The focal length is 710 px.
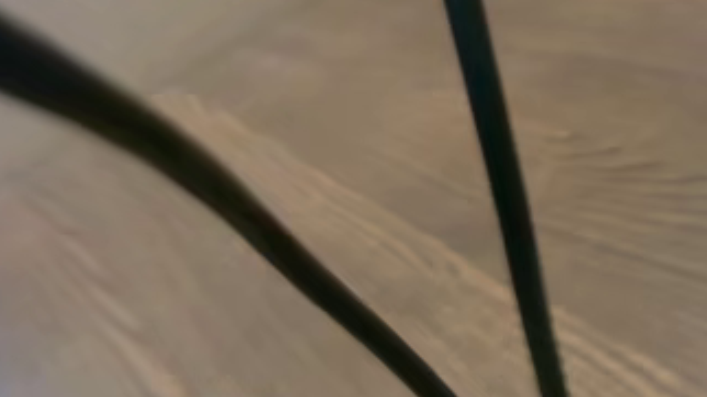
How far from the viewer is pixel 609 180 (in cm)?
40.2

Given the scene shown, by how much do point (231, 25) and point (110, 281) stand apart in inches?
16.12

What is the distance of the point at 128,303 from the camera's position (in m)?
0.493

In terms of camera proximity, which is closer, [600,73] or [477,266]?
[477,266]

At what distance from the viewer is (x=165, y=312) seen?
18.39 inches

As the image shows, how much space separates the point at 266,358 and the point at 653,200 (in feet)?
0.749

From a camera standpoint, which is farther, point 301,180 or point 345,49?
point 345,49

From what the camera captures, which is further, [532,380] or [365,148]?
[365,148]

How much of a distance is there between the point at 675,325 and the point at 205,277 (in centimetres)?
29.8

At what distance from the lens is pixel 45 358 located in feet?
1.571

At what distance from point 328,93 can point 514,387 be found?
381 mm

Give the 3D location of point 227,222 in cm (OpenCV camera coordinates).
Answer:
(-8.7, 1.7, 51.6)

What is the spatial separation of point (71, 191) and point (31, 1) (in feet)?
0.661

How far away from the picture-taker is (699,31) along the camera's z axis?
49.4cm

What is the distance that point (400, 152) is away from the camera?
1.688 ft

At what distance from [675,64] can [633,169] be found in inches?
4.71

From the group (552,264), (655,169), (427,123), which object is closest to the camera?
(552,264)

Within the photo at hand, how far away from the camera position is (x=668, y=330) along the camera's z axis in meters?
0.307

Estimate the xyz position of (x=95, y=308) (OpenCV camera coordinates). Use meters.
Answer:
(-0.174, 0.075, 0.504)

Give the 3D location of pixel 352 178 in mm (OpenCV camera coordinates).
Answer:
(1, -14, 511)

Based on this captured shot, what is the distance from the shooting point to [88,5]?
75.6 cm

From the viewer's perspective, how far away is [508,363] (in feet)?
1.079

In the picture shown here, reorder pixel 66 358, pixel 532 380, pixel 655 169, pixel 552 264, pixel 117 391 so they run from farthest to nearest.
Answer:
pixel 66 358
pixel 117 391
pixel 655 169
pixel 552 264
pixel 532 380
